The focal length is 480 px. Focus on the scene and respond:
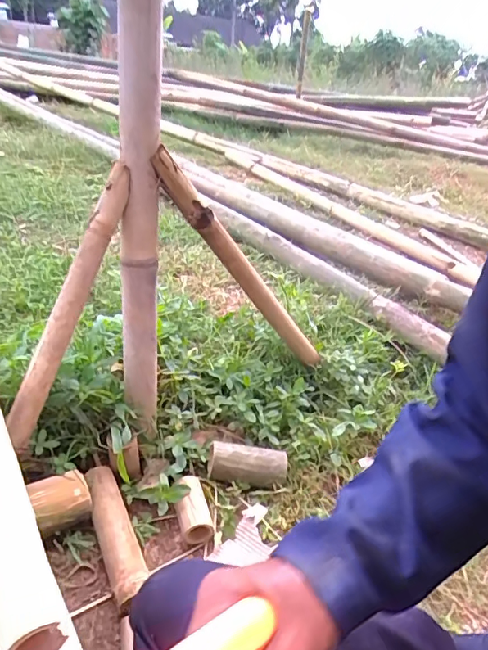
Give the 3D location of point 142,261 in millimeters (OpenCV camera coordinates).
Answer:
(-151, -94, 710)

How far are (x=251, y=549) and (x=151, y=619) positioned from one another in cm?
32.9

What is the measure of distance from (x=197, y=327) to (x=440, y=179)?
2119 millimetres

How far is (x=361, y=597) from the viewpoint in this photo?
30.2 centimetres

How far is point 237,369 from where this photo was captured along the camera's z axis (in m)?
0.994

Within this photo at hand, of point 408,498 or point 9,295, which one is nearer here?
point 408,498

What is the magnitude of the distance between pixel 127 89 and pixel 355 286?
883 mm

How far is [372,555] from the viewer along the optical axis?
0.317m

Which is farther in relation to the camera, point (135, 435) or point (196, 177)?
point (196, 177)

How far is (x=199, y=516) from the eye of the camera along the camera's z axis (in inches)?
29.30

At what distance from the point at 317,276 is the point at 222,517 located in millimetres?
774

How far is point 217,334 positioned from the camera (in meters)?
1.089

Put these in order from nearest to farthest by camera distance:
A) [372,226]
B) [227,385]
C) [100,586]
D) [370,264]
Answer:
[100,586] → [227,385] → [370,264] → [372,226]

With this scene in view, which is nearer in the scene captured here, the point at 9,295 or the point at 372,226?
the point at 9,295

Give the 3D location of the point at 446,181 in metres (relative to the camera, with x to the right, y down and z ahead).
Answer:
(1.107, -0.785, 2.618)

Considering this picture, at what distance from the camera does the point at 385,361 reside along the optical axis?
1.151 metres

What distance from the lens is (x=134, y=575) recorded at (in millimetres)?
639

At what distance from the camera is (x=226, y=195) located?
1.793 m

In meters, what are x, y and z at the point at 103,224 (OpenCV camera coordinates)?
(-0.192, -0.137, 0.653)

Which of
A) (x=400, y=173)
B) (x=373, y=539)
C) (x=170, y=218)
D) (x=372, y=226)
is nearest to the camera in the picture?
(x=373, y=539)

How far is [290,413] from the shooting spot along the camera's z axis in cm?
94.8

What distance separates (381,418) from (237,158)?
64.02 inches

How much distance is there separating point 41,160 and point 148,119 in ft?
5.258
